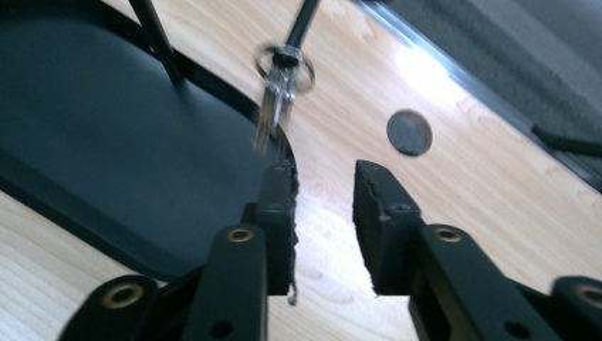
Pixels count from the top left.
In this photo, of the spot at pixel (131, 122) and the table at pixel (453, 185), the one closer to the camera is the spot at pixel (131, 122).
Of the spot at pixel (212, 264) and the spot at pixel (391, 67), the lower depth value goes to the spot at pixel (212, 264).
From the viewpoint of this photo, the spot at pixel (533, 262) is 0.297 m away.
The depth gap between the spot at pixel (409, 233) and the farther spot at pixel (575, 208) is 0.244 m.
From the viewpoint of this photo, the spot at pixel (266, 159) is 0.265 m away.
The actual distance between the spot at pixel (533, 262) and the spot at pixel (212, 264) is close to 0.347 m.
